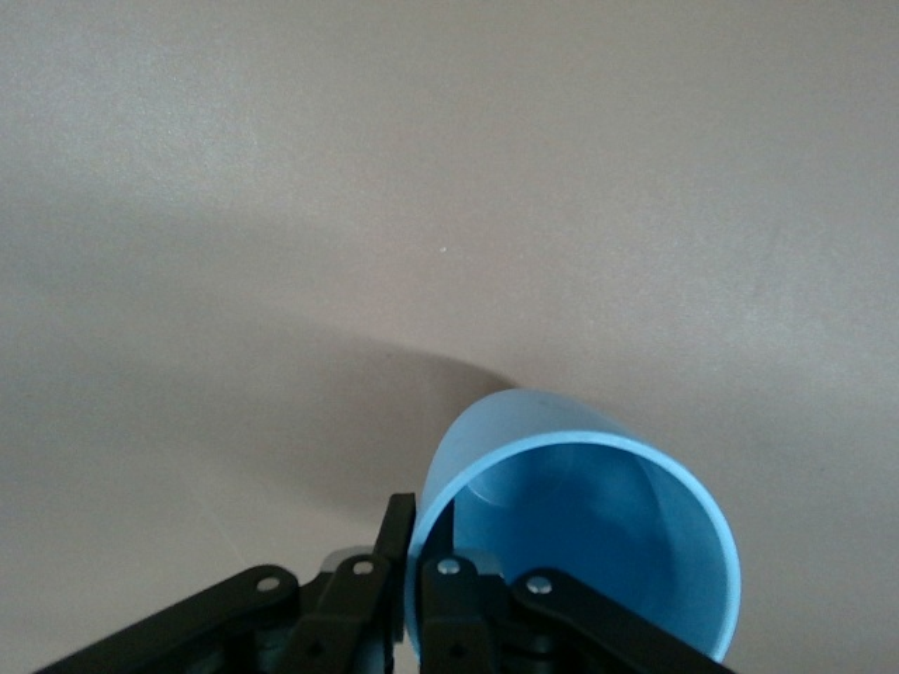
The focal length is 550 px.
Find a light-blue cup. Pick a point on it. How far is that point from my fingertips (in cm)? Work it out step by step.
Where the fingertips would meet: at (419, 548), depth ≈ 16.4 cm
Light-blue cup: at (590, 534), depth ≈ 19.1 cm
Ahead = object depth − fingertip depth = 19.1 − 16.4 = 2.7 cm
Right of the fingertips ≈ 5.8 cm
Down from the fingertips ≈ 0.5 cm
Distance = √(ahead² + right² + down²) = √(2.7² + 5.8² + 0.5²) = 6.4 cm
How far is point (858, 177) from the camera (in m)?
0.212
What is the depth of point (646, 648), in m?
0.094
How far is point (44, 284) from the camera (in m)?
0.214
